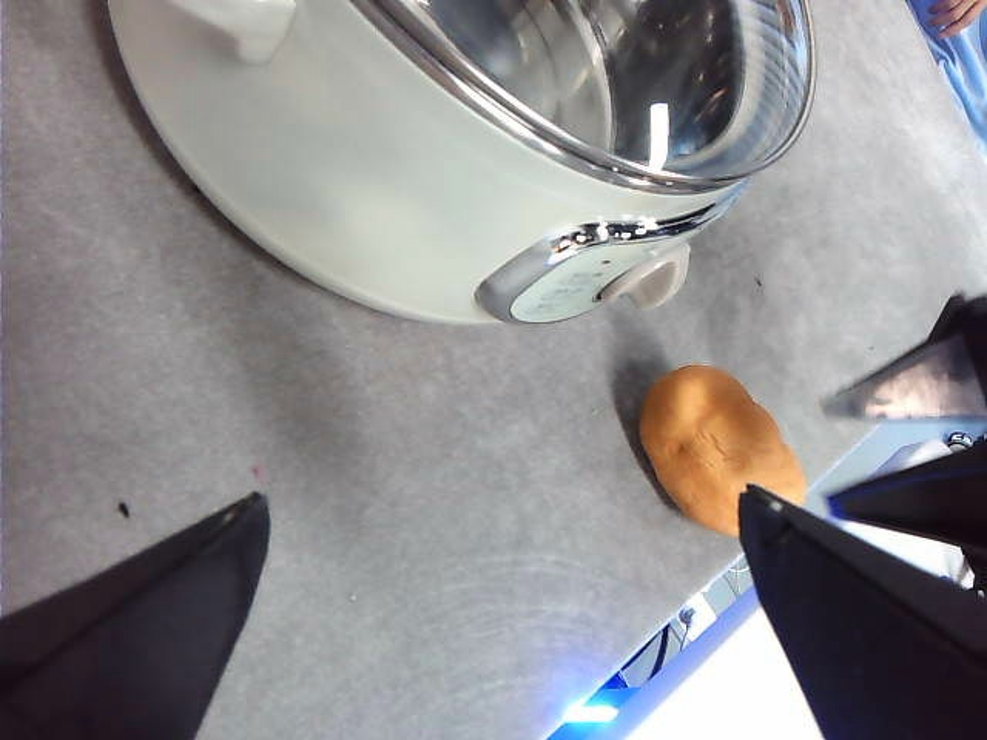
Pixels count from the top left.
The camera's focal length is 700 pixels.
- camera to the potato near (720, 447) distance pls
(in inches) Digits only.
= 13
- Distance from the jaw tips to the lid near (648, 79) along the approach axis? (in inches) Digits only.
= 10
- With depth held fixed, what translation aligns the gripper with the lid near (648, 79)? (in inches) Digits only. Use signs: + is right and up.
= [+3, +3]
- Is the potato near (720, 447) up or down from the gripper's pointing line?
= down
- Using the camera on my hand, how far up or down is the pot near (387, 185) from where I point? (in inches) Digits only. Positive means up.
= +2
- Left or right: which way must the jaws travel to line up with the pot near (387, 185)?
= left
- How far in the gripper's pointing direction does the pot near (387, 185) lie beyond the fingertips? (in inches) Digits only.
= 4
